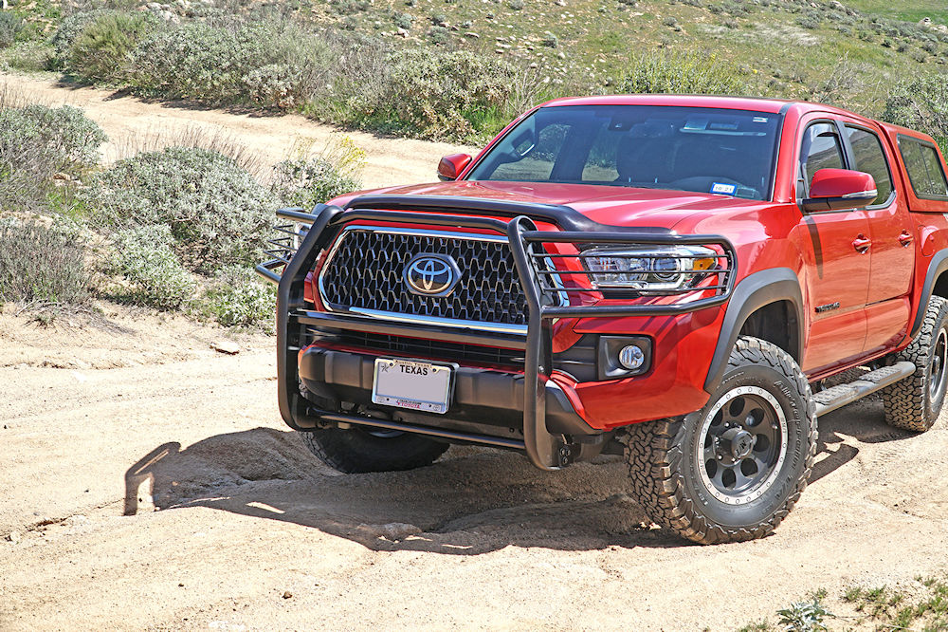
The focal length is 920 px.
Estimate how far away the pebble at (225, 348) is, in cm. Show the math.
Opposite edges: (210, 344), (240, 349)
True span ≈ 24.6 cm
Span in pixels = √((240 - 210)² + (349 - 344)²) = 30 px
Distance from the camera = focal length × true span / span in pixels = 920 × 24.6 / 30 = 754.4 cm
